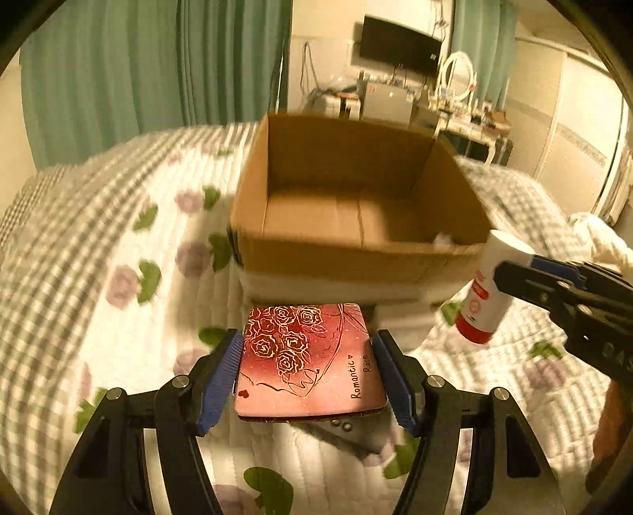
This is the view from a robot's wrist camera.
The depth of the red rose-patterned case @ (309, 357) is 108mm.
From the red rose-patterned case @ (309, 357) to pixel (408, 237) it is 235mm.
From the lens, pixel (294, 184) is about 320mm away.
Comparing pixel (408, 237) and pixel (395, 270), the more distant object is pixel (408, 237).
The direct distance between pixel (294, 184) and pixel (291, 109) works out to 1904mm.
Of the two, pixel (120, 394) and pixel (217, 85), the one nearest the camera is pixel (120, 394).
